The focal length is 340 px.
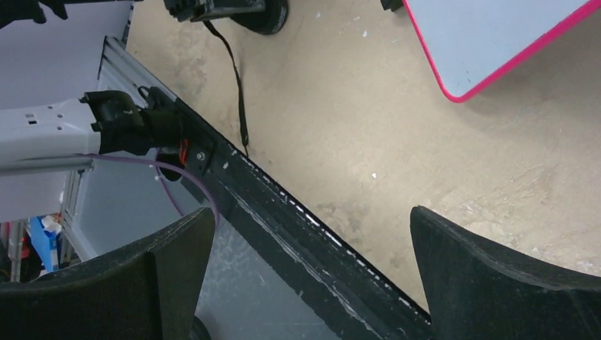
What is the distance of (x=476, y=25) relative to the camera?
0.828ft

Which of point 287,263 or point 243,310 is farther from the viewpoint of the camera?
point 243,310

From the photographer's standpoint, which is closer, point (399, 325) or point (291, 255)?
point (399, 325)

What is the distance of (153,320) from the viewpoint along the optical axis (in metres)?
0.094

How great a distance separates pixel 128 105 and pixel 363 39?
0.353 m

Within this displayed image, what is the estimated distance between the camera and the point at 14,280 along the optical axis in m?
1.392

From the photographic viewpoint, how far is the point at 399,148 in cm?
37.6

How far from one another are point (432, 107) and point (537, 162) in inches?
4.43

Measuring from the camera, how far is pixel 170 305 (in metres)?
0.104

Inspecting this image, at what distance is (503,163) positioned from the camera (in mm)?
315

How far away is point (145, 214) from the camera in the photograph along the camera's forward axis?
0.698m

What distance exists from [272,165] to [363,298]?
0.221 meters

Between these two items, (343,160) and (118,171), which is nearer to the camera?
(343,160)

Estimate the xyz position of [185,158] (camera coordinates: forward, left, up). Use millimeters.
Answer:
(589, 198, 19)

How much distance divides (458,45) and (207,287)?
54.3 cm

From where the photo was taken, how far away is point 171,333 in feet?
0.344

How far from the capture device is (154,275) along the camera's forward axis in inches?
3.72

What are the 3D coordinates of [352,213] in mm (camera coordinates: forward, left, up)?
(422, -66, -55)

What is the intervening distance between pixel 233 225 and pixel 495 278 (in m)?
0.496

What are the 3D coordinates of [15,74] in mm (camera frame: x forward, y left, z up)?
(642, 528, 178)

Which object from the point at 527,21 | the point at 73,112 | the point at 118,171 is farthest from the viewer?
the point at 118,171

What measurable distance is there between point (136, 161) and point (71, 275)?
585 mm

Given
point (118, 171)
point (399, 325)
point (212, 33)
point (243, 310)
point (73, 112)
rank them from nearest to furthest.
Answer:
point (399, 325), point (73, 112), point (212, 33), point (243, 310), point (118, 171)
